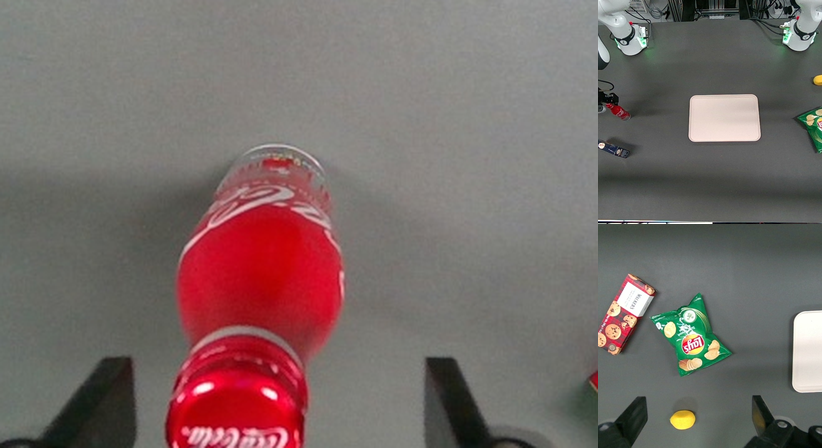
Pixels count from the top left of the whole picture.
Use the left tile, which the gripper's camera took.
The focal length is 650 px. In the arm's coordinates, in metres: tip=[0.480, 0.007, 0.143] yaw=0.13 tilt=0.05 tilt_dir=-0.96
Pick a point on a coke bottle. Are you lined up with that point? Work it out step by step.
Coke bottle: pixel (260, 276)
Where the gripper would land: (271, 380)
Error right in the picture ≈ -0.002 m
Error up in the picture ≈ 0.022 m
Picture right, in the arm's axes = (cos(yaw), sin(yaw)) = (cos(0.13), sin(0.13)) = (0.992, 0.130)
Picture up, in the arm's axes = (-sin(yaw), cos(yaw)) = (-0.130, 0.992)
Move = error right * picture right + error up * picture up = -0.002 * (0.992, 0.130) + 0.022 * (-0.130, 0.992) = (-0.005, 0.022) m
Target = tip + move = (0.480, 0.007) + (-0.005, 0.022) = (0.475, 0.029) m
Distance to move = sqrt((-0.005)^2 + 0.022^2) = 0.023 m
Lined up (within 0.02 m)? 0.023 >= 0.02, so no
